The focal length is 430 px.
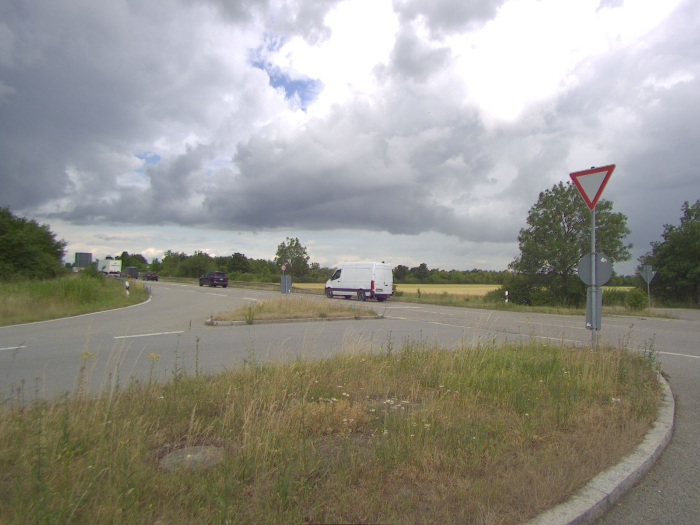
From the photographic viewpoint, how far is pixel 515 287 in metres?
32.4

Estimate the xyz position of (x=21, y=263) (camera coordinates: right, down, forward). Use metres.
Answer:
(-24.15, 0.09, 31.55)

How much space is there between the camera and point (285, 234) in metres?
57.2

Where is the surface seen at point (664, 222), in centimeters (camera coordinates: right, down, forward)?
(2935, -359, 4038)

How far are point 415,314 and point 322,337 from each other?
656 cm

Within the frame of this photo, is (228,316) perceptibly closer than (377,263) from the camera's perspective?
Yes

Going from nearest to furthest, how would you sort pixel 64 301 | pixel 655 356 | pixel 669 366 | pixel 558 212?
pixel 669 366 < pixel 655 356 < pixel 64 301 < pixel 558 212

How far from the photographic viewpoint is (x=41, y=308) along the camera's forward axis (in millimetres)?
16805

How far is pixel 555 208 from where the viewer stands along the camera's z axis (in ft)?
98.7

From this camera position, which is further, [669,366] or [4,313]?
[4,313]

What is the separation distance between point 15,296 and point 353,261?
62.2 feet

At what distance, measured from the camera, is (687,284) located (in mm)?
40062

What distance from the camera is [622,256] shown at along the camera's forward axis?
29.0 metres

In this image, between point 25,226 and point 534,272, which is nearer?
point 534,272

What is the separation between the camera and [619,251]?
2942 cm

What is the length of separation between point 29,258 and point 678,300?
5279cm

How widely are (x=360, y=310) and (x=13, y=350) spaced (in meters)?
9.42

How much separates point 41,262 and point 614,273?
135ft

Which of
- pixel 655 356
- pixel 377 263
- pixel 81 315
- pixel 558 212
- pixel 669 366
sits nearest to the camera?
pixel 669 366

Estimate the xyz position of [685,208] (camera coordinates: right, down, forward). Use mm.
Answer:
(29271, -4566, 37746)

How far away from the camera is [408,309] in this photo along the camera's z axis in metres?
17.7

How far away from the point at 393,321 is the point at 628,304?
68.7 ft

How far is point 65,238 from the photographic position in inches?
1435
